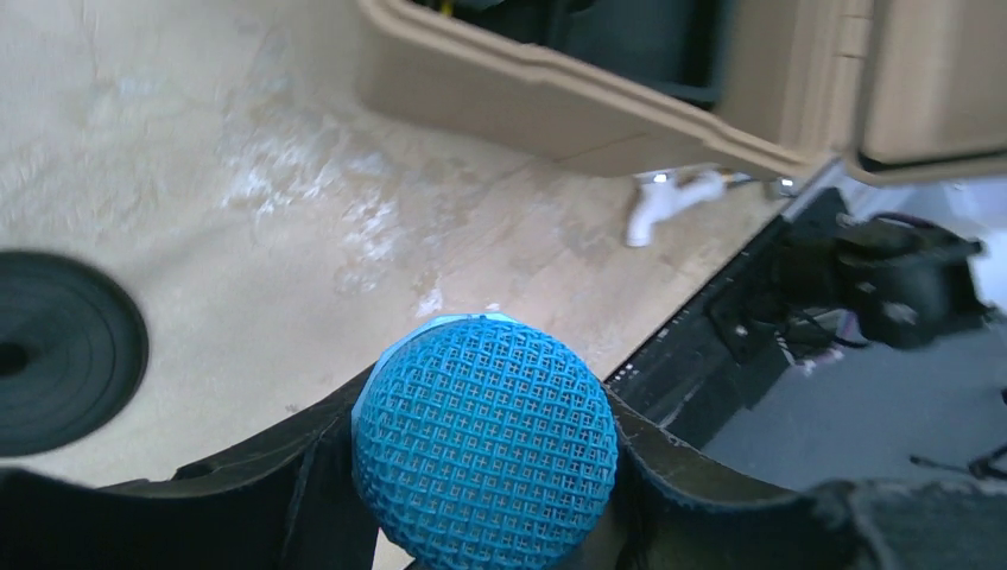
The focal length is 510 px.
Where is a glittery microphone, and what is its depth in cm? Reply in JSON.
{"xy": [487, 450], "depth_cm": 8.5}
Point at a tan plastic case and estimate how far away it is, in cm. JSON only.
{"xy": [865, 80], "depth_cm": 25.2}
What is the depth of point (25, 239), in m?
0.269
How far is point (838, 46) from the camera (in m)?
0.253
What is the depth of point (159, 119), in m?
0.290
